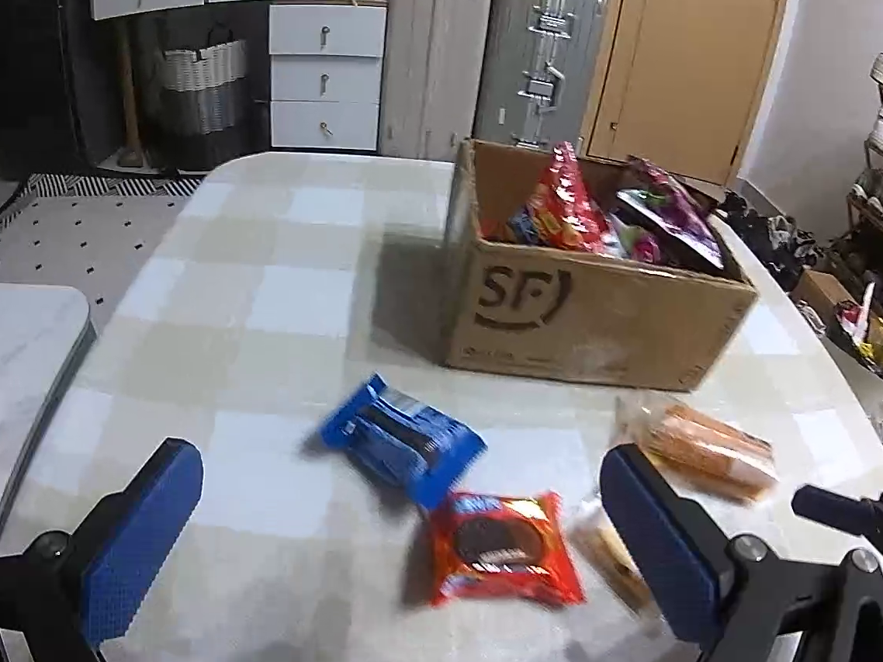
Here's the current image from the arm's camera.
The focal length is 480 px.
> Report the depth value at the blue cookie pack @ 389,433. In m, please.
0.273 metres
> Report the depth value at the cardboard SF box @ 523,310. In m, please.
0.316 metres
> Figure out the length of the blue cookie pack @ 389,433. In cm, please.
8.3 centimetres
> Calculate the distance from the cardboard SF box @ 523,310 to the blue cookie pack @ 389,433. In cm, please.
12.2 centimetres
